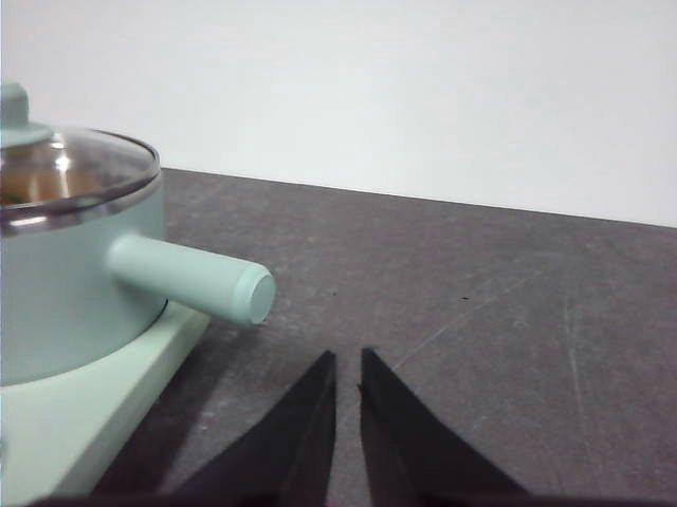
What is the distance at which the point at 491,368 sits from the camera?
37.1 cm

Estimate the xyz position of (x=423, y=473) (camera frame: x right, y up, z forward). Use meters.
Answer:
(0.011, -0.032, 0.070)

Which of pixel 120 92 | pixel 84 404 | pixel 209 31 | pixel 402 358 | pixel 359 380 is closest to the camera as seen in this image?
pixel 84 404

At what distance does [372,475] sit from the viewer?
10.4cm

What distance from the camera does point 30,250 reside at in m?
0.217

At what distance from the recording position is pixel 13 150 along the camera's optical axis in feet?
0.806

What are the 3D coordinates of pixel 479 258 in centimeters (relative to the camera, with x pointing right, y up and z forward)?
(15.3, -0.7, 55.2)

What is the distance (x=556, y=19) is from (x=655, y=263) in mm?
333

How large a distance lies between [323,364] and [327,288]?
348 mm

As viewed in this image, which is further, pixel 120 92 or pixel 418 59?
pixel 120 92

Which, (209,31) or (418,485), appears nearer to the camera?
(418,485)

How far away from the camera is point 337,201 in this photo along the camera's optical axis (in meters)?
0.692

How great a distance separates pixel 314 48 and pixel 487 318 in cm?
45.6

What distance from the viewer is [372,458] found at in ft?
0.335

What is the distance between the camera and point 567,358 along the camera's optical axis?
1.279ft

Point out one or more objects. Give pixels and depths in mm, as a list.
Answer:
- pot (62, 285): 232 mm

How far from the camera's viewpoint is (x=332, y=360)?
0.118 meters

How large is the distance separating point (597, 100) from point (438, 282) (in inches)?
14.87
